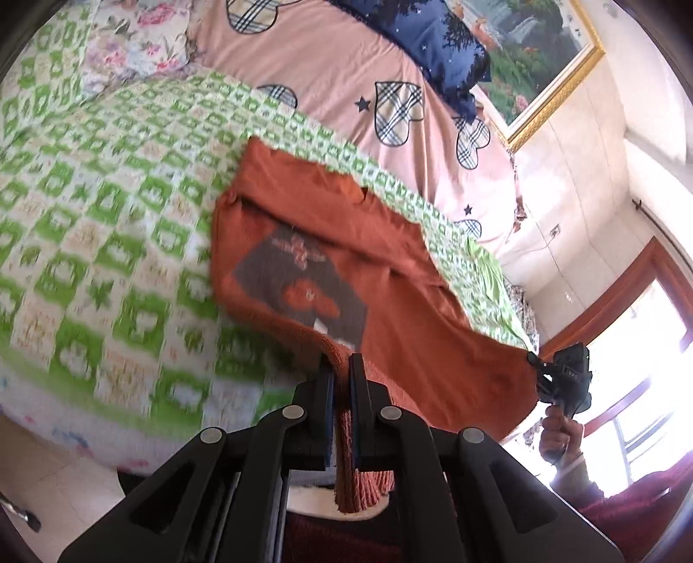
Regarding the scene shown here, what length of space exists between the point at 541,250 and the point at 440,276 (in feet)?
4.831

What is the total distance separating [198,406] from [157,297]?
0.087 metres

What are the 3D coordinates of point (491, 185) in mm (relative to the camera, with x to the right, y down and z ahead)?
(583, -405, 854)

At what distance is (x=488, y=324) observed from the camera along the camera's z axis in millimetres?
598

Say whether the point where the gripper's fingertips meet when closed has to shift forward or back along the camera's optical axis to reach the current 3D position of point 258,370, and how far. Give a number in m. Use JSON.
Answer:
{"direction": "forward", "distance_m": 0.068}

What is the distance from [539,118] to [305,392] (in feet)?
4.575

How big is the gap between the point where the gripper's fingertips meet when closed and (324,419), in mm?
54

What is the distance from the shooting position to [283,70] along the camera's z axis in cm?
48.4

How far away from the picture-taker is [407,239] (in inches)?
23.76

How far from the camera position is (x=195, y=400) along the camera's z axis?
0.154m

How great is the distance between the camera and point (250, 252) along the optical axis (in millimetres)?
262

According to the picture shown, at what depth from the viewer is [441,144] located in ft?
2.330

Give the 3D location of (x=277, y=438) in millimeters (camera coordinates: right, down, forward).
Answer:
(-18, 42, 66)

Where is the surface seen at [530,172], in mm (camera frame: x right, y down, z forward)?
(961, -598, 1002)

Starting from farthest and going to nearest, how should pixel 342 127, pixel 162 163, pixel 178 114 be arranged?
pixel 342 127 > pixel 178 114 > pixel 162 163

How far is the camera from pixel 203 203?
0.887ft

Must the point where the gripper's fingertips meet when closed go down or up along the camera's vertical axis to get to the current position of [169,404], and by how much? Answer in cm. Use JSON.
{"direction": "down", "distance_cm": 4.1}

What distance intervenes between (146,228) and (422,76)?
78.0cm

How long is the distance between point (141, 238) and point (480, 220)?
1.091 metres

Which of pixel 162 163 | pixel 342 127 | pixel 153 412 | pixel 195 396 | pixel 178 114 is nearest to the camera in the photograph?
pixel 153 412

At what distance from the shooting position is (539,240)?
53.81 inches

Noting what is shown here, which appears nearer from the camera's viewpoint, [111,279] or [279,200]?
[111,279]

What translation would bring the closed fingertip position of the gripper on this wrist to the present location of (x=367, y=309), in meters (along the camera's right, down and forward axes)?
(0.035, -0.010, 0.207)

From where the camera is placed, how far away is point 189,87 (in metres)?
0.387

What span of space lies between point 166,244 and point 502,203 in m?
1.155

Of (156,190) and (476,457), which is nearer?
(476,457)

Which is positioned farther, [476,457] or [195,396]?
[195,396]
